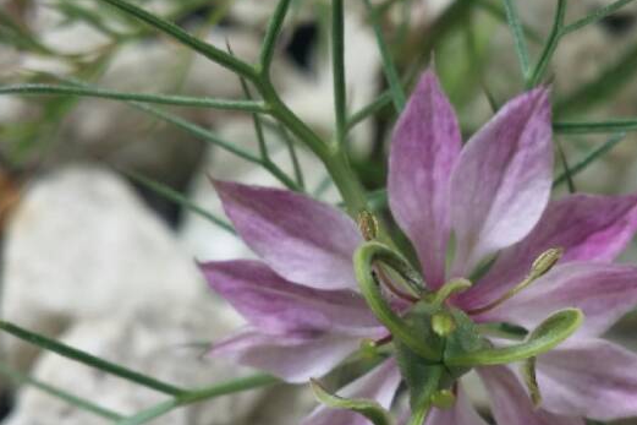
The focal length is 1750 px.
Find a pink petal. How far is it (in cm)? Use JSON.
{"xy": [424, 174], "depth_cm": 14.5}
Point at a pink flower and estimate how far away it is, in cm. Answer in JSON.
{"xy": [449, 310], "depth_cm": 14.2}
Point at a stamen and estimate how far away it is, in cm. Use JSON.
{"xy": [527, 279], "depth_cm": 13.8}
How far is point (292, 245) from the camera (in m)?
0.145
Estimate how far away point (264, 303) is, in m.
0.148
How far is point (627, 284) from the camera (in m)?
0.146
